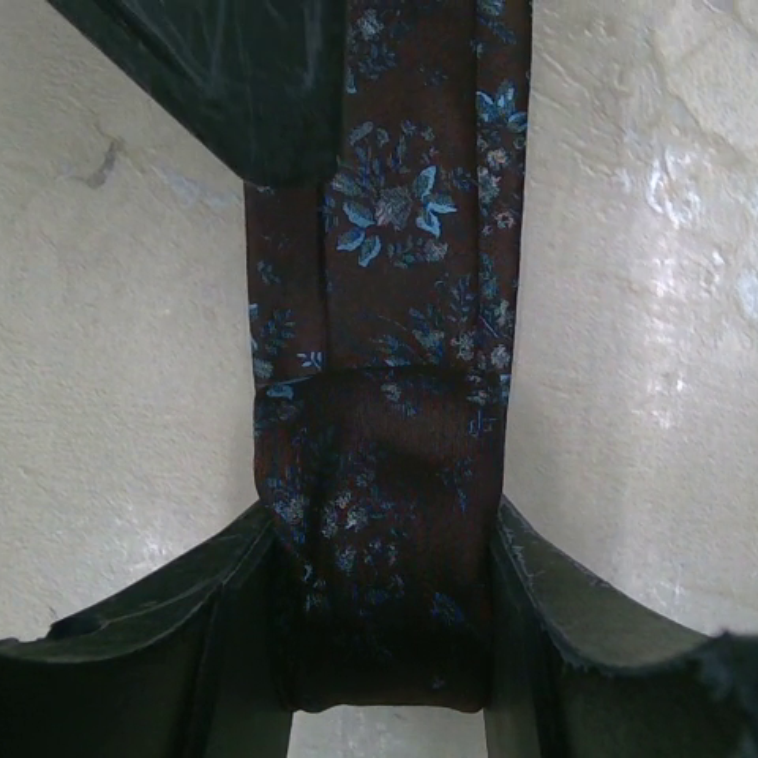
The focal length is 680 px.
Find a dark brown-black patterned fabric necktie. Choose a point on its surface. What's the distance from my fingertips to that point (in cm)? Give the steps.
Where the fingertips would meet: pixel (391, 494), depth ≈ 14.8 cm
Dark brown-black patterned fabric necktie: pixel (386, 245), depth ≈ 14.6 cm
Forward = object depth − fingertip depth = 14.6 − 14.8 = -0.2 cm
Right of the fingertips ≈ -0.1 cm
Down from the fingertips ≈ -5.4 cm
Distance = √(forward² + right² + down²) = √((-0.2)² + (-0.1)² + (-5.4)²) = 5.4 cm
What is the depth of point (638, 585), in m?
0.159
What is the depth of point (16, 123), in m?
0.155
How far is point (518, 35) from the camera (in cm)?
14.8
